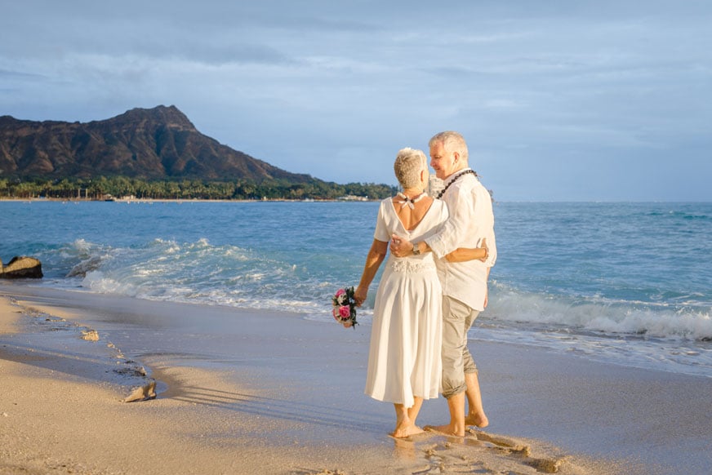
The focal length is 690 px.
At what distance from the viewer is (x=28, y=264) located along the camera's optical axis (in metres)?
20.6

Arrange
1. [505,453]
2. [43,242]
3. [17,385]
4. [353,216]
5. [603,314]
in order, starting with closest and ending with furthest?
[505,453] → [17,385] → [603,314] → [43,242] → [353,216]

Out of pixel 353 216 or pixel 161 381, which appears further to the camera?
pixel 353 216

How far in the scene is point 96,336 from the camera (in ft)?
28.7

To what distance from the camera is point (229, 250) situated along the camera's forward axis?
75.1ft

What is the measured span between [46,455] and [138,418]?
3.31 feet

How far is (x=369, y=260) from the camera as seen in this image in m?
4.76

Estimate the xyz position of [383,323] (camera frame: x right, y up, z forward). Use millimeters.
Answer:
(182, -574, 4617)

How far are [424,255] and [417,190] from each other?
1.40 ft

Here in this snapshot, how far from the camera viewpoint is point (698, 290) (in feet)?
49.8

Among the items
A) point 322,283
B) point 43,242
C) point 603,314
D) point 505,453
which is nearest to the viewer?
point 505,453

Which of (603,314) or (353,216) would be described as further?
(353,216)

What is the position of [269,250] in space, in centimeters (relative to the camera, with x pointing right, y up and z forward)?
(-323, -47, 2574)

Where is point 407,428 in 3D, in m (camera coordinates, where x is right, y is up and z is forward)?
(0.35, -1.30, 4.72)

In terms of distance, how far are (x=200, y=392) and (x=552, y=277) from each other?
13.2m

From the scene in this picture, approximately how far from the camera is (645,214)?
171 ft

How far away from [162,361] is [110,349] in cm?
90

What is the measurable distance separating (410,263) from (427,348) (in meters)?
0.57

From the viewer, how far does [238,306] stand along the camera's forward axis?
543 inches

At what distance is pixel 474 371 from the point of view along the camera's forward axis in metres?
5.05

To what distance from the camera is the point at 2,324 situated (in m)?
9.50

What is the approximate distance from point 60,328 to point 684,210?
80858 mm
